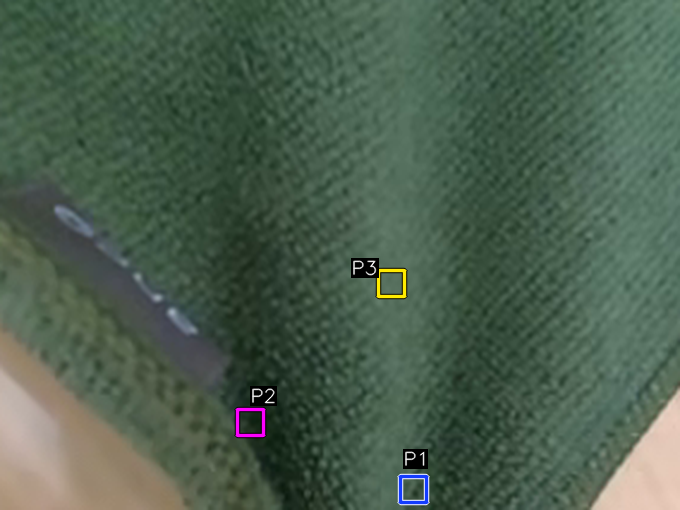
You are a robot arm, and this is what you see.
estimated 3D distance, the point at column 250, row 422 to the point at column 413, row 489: 2.9 centimeters.
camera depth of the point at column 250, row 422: 13.5 centimeters.
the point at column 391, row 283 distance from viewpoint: 14.6 centimeters.
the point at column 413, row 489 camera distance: 14.5 centimeters.
